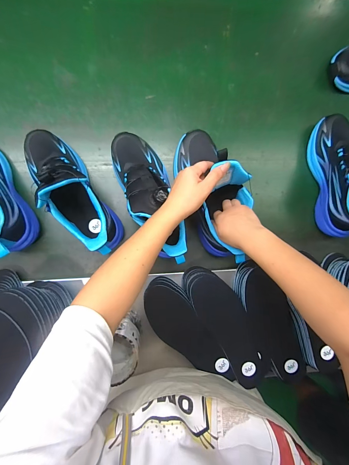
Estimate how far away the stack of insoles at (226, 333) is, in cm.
46.2
